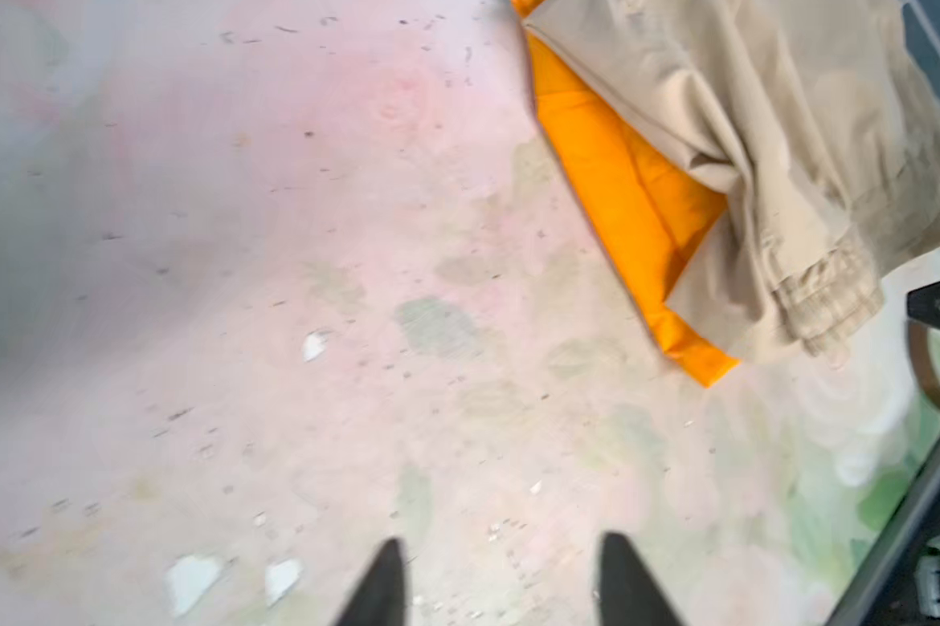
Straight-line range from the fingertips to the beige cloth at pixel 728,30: 0.303 meters.
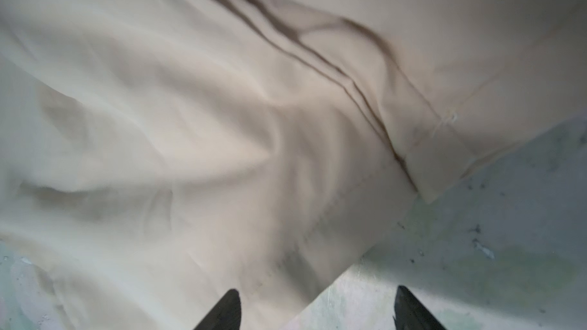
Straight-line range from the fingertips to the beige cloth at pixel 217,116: 0.095 meters.
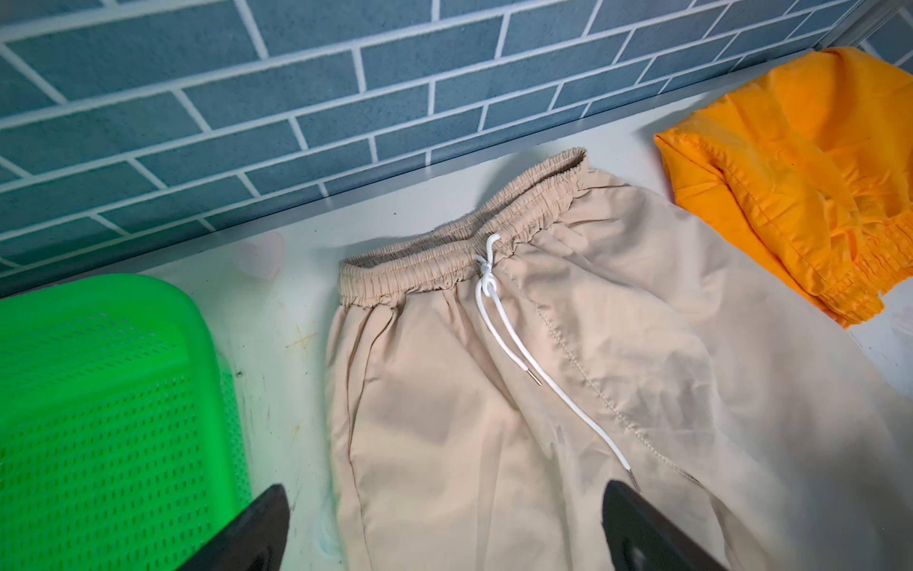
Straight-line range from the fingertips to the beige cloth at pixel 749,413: 0.395 meters.
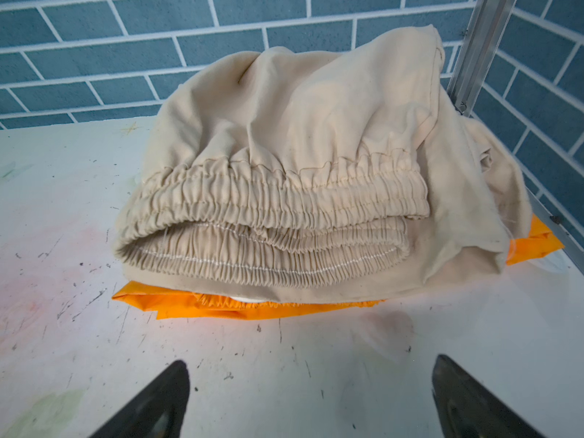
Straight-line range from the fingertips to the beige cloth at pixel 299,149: 0.113 meters.
